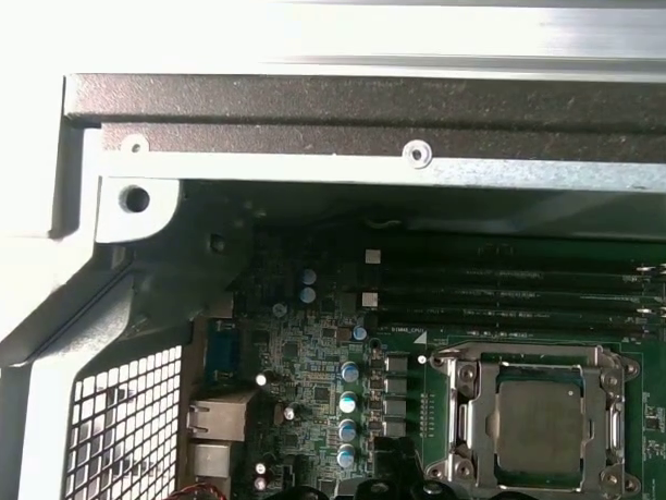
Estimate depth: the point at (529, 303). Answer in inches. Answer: As far as I can tell, the point at (529, 303) is 8.4 in from the camera.
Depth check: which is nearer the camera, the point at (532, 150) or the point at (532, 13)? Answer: Comparing the point at (532, 150) with the point at (532, 13), the nearer to the camera is the point at (532, 150).
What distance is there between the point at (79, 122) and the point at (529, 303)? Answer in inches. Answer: Straight-line distance, the point at (79, 122) to the point at (529, 303): 8.0 in.
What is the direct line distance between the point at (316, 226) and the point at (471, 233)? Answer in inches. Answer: The vector from the point at (316, 226) to the point at (471, 233) has a length of 3.1 in.
